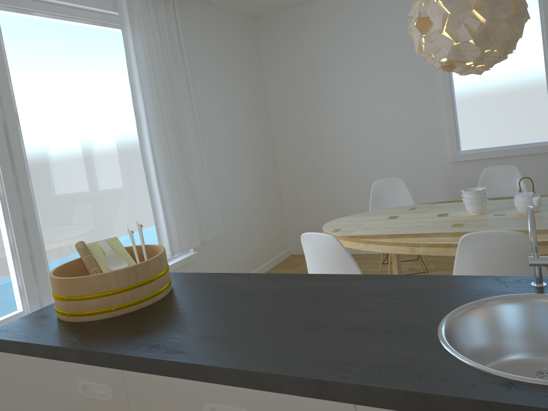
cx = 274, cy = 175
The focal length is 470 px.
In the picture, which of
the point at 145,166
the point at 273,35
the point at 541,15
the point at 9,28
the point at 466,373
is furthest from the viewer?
the point at 273,35

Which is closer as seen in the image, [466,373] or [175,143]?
[466,373]

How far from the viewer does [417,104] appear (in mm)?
4592

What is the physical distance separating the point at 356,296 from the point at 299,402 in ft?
1.38

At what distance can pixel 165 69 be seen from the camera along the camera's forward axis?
3.74m

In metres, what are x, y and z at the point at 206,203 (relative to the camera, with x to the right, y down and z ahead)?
(-0.58, 0.24, 4.07)

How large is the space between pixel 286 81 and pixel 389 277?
159 inches

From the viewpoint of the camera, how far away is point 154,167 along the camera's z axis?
3540mm

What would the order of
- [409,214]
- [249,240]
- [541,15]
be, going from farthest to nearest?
[249,240]
[541,15]
[409,214]

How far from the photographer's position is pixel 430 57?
2.74 meters

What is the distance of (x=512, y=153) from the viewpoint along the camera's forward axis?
423cm

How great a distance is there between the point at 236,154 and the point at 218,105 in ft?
1.72

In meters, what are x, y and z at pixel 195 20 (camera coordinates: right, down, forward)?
(-0.71, -1.41, 4.29)

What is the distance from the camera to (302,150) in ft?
17.2

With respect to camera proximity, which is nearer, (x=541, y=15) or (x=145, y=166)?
(x=145, y=166)

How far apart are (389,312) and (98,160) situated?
266cm

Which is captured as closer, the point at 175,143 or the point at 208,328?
the point at 208,328

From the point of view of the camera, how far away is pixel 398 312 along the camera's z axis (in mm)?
1152

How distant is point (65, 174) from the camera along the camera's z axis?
10.1 feet

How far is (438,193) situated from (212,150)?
7.30 feet

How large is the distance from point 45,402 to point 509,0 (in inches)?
104

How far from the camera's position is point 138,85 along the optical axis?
350cm

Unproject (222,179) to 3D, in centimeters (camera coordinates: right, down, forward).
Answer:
(-48, 3, 443)
